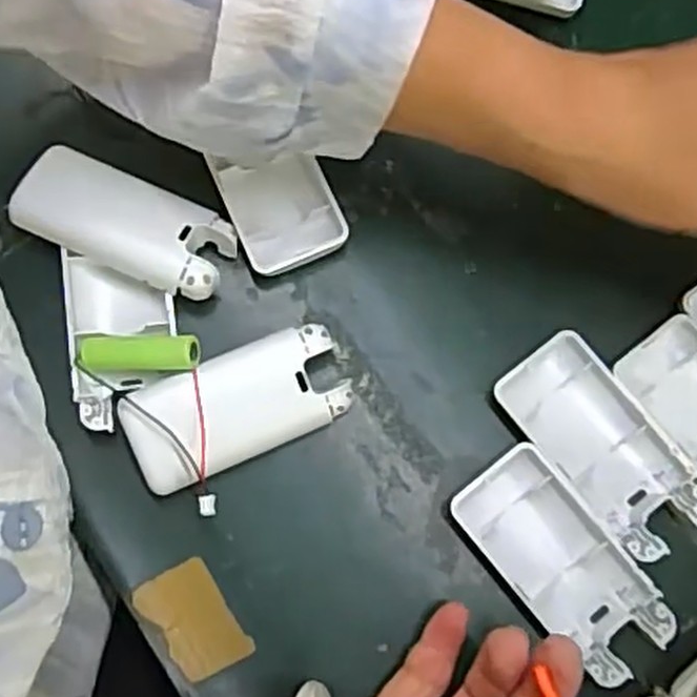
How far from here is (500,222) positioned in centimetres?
39.3

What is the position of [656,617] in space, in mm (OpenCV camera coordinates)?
(122, 107, 346)

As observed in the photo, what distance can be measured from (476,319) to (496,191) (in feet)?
0.20

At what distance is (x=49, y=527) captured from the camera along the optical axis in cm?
25.9

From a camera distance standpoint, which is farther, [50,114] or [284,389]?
[50,114]

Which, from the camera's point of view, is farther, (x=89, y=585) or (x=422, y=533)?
(x=89, y=585)

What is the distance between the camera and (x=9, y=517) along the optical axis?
9.67 inches

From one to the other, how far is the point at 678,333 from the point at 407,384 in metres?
0.12

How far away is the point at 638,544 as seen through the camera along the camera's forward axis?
35.3cm

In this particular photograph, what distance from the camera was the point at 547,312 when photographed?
382 millimetres

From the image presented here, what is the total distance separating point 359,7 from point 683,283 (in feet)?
0.63

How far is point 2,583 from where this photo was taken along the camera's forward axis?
0.25m

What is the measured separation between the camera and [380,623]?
1.141 feet

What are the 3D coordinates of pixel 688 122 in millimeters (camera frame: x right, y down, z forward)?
(118, -79, 301)

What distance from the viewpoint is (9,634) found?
254mm

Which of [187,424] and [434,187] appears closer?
[187,424]

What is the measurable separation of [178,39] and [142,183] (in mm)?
94

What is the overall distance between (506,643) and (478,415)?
4.00 inches

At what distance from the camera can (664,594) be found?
348 mm

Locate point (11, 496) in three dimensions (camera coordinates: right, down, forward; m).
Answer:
(-0.100, 0.044, 0.246)

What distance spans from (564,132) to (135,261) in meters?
0.18
